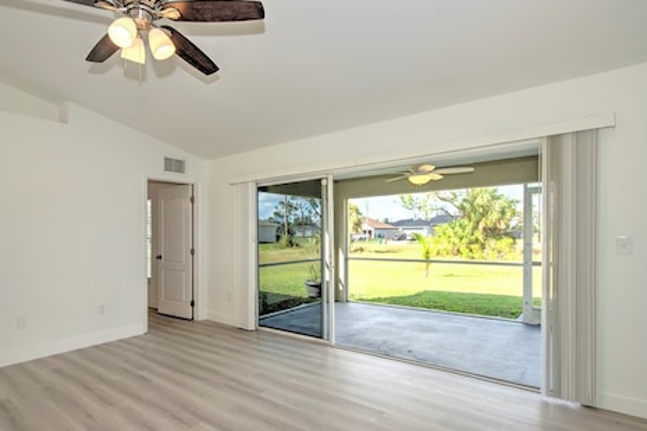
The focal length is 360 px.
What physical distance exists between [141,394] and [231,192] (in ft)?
9.89

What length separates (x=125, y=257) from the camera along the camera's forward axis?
4485mm

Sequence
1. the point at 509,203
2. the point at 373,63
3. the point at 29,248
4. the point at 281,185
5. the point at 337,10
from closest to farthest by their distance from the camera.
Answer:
1. the point at 337,10
2. the point at 373,63
3. the point at 29,248
4. the point at 281,185
5. the point at 509,203

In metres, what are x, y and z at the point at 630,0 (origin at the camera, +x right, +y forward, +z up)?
(1.72, 2.32, 1.21)

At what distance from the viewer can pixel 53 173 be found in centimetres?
384

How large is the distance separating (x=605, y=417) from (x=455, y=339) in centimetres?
207

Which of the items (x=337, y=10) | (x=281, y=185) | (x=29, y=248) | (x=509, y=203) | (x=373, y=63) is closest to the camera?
(x=337, y=10)

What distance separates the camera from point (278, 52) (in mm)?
2953

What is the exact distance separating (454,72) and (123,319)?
4571 millimetres

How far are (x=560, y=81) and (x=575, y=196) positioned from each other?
0.92 meters

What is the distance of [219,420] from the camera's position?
2.48 metres

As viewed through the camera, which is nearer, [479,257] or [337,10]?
[337,10]

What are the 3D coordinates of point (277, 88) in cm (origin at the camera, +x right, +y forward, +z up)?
(-46, 347, 121)

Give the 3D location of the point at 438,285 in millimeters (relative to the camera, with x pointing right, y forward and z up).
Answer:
(2715, 9140, -1712)

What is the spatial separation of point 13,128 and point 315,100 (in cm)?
321

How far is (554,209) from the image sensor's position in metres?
3.12

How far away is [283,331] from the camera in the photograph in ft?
15.8

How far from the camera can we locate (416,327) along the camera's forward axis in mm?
5486

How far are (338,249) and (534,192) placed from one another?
343 centimetres

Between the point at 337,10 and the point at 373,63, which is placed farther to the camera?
the point at 373,63

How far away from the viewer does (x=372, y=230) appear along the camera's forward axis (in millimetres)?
10501

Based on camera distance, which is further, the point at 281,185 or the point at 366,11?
the point at 281,185

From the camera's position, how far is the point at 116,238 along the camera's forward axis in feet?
14.4
